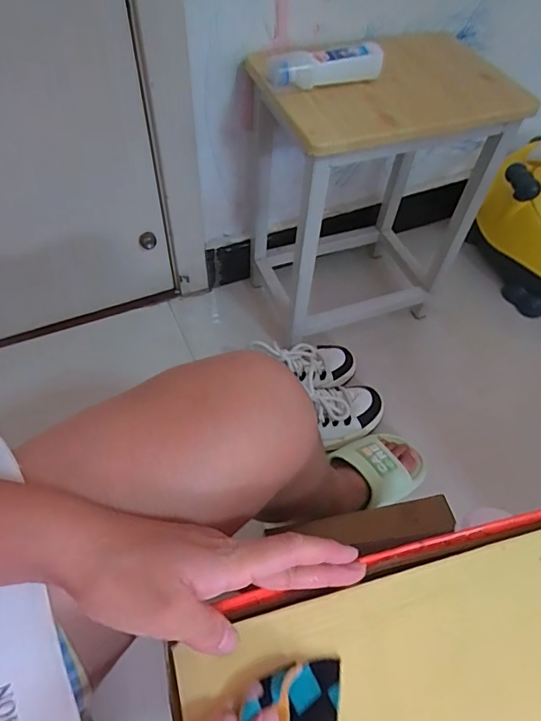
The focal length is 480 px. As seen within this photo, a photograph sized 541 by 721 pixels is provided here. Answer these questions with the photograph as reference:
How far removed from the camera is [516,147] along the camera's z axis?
39.60 inches

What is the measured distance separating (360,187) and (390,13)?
305mm

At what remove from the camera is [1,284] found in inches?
32.17

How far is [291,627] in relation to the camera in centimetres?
27.0

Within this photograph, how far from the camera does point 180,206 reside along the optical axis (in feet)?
2.677

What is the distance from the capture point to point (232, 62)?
66.6 cm

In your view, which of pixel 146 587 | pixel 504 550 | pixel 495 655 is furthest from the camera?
pixel 504 550

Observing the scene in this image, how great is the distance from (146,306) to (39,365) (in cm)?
23.4

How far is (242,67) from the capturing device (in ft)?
2.151

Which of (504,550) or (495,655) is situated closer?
(495,655)

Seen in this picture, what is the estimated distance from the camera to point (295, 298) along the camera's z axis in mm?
775

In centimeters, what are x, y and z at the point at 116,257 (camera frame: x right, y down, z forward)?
(-27.9, -18.7, 86.8)

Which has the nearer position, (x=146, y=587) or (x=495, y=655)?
(x=146, y=587)

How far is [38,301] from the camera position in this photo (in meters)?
0.875

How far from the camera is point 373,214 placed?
3.352ft

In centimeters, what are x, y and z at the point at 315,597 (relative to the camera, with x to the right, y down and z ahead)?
(2.6, 13.9, 27.9)

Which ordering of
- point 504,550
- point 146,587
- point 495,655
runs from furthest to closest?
point 504,550
point 495,655
point 146,587

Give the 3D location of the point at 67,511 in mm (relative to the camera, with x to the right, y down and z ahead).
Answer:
(-102, 76, 238)

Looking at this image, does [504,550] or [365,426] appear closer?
[504,550]

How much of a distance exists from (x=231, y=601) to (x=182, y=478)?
0.250 feet

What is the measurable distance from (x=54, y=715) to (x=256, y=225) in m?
0.809

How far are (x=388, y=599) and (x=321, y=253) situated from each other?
31.56 inches

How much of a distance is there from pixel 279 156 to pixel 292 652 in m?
0.729
